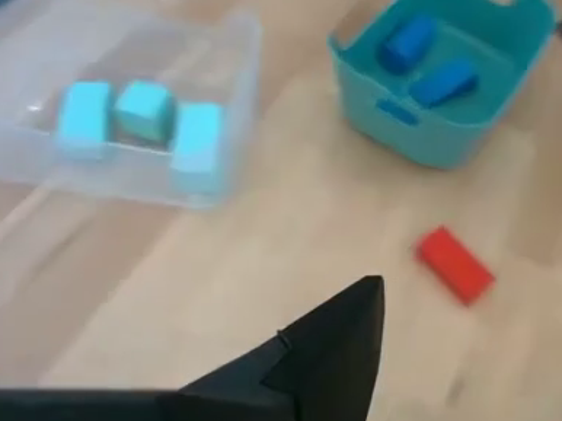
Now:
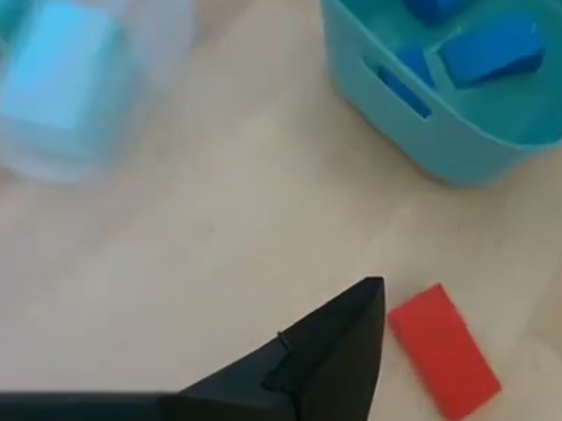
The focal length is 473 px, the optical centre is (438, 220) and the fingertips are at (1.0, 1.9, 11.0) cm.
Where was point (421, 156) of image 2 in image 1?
[414, 152]
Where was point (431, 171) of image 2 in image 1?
[423, 162]
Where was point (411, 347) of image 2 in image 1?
[431, 261]
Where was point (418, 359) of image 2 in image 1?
[437, 267]
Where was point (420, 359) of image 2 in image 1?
[438, 267]
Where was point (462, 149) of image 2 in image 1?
[438, 139]
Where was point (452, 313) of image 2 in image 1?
[453, 240]
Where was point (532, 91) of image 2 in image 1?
[473, 100]
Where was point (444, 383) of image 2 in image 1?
[457, 281]
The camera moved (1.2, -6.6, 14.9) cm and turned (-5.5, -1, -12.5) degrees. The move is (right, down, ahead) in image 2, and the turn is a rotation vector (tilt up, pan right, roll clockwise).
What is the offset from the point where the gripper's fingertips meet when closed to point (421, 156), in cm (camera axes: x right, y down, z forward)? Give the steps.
In image 1: (414, 152)
Lens distortion: small
Corrected for the turn = (414, 152) rotated by (5.5, 1, 12.5) degrees = (442, 102)
Parallax in y = 102 − 156 = -54 px
Pixels from centre = 102 − 220 = -118 px
Depth = (focal length × move down − pixels from centre × move ahead) ÷ parallax = (473 × (-6.6) − (-118) × 14.9) ÷ (-54) = (-3121.8 − (-1758.2)) ÷ (-54) = -1363.6 ÷ (-54) = 25.3 cm
Right of the camera = (x − centre x) × depth ÷ focal length = (421 − 438) × 25.3 ÷ 473 = -0.9 cm
Down from the camera = (y − centre y) × depth ÷ focal length = (156 − 220) × 25.3 ÷ 473 = -3.4 cm
From the fingertips = (right, down, depth) − fingertips = (-0.9, -3.4, 25.3) − (1.0, 1.9, 11.0) = (-1.9, -5.3, 14.3) cm
Between the fingers? no
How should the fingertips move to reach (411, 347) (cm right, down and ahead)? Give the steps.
In image 1: (431, 261)
Lens distortion: small
Corrected for the turn = (431, 261) rotated by (5.5, 1, 12.5) degrees = (435, 214)
Parallax in y = 214 − 347 = -133 px
Pixels from centre = 214 − 220 = -6 px
Depth = (focal length × move down − pixels from centre × move ahead) ÷ parallax = (473 × (-6.6) − (-6) × 14.9) ÷ (-133) = (-3121.8 − (-89.4)) ÷ (-133) = -3032.4 ÷ (-133) = 22.8 cm
Right of the camera = (x − centre x) × depth ÷ focal length = (411 − 438) × 22.8 ÷ 473 = -1.3 cm
Down from the camera = (y − centre y) × depth ÷ focal length = (347 − 220) × 22.8 ÷ 473 = 6.1 cm
From the fingertips = (right, down, depth) − fingertips = (-1.3, 6.1, 22.8) − (1.0, 1.9, 11.0) = (-2.3, 4.2, 11.8) cm
Between the fingers? no
